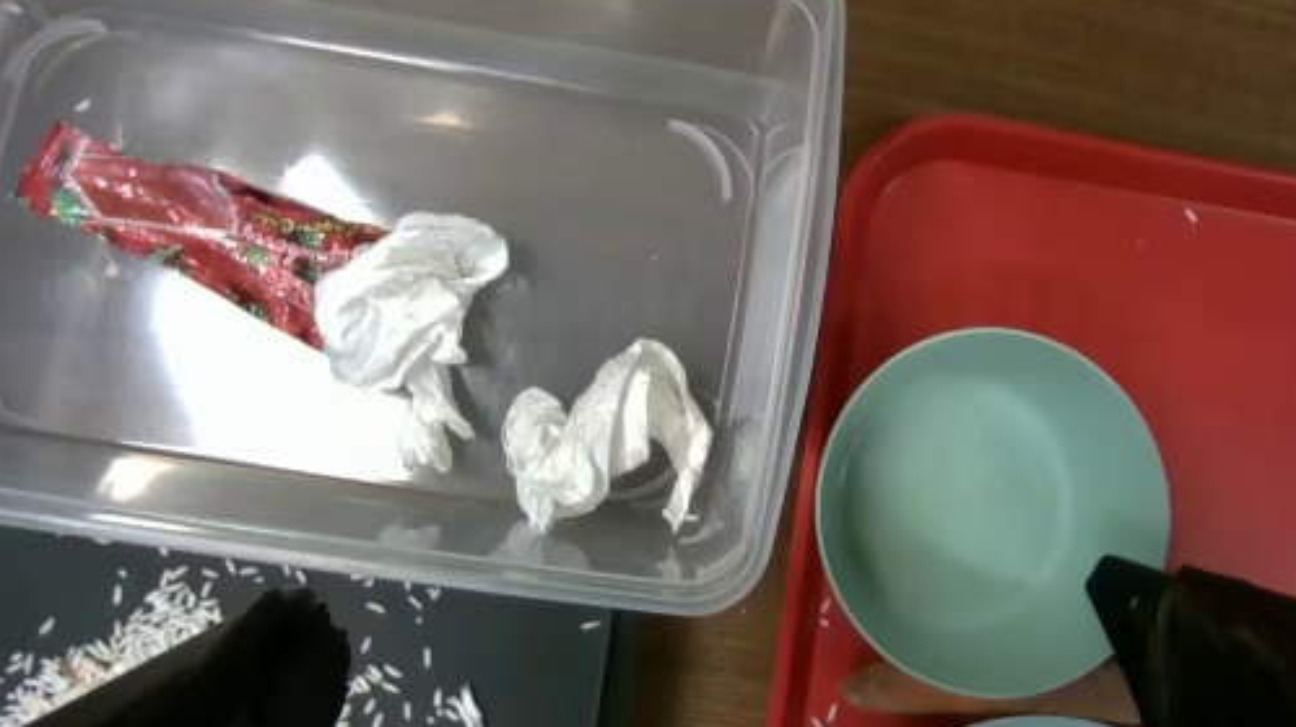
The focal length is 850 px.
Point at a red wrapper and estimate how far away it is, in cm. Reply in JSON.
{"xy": [253, 242], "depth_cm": 29.5}
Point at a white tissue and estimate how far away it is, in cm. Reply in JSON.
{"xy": [390, 307], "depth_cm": 28.4}
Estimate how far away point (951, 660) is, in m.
0.286
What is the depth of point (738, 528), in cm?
22.7
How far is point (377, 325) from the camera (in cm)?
28.3
